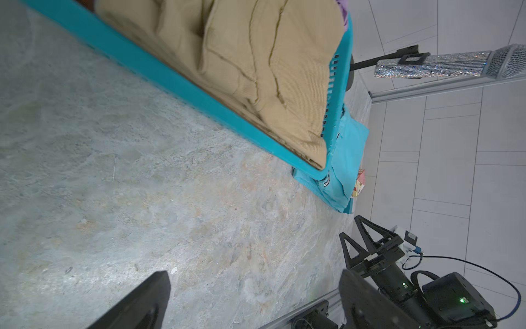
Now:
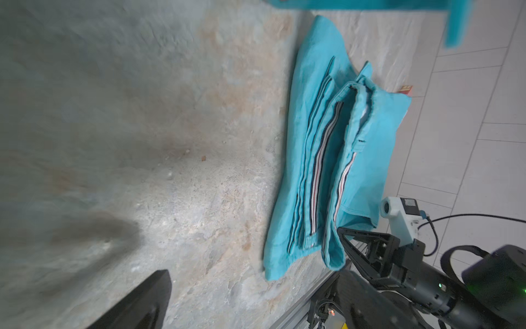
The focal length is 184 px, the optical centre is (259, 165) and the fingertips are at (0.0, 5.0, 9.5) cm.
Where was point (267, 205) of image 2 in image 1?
[261, 236]
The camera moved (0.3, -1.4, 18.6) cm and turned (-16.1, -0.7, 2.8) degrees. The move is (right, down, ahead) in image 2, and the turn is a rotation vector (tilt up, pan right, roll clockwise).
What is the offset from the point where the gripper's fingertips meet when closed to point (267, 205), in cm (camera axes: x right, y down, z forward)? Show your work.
In image 1: (261, 236)
Lens distortion: small, but non-square pixels can throw off triangulation
Depth ≈ 17.9 cm
Right of the camera ≈ 0.7 cm
Down from the camera ≈ 3.6 cm
From the fingertips = (right, down, depth) - fingertips = (0.7, 3.6, 17.9) - (0.0, 5.0, 9.5) = (0.7, -1.4, 8.4) cm
Between the fingers? no
